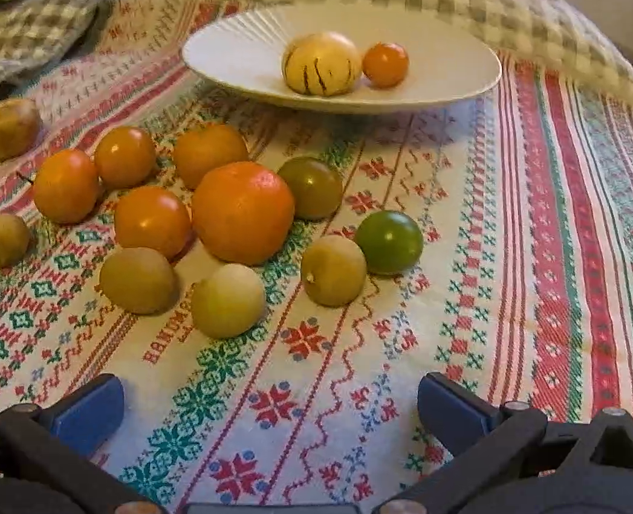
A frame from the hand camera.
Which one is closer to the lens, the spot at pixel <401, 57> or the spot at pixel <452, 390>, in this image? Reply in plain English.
Out of the spot at pixel <401, 57> and the spot at pixel <452, 390>, closest to the camera is the spot at pixel <452, 390>.
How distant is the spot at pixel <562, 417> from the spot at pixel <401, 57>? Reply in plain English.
A string stretched from the spot at pixel <401, 57> to the spot at pixel <562, 417> would measure 24.9 cm.
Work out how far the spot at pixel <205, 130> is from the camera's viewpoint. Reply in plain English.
Relative to the camera, the spot at pixel <205, 130> sits at a depth of 21.5 cm.
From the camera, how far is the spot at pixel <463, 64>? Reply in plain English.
The spot at pixel <463, 64> lies at roughly 28.2 cm from the camera.
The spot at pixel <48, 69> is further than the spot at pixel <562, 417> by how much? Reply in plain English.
The distance from the camera to the spot at pixel <48, 69> exceeds that to the spot at pixel <562, 417> by 21.9 cm.
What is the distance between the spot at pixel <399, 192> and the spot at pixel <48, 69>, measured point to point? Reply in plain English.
The actual distance between the spot at pixel <399, 192> and the spot at pixel <48, 69> is close to 37.0 cm.
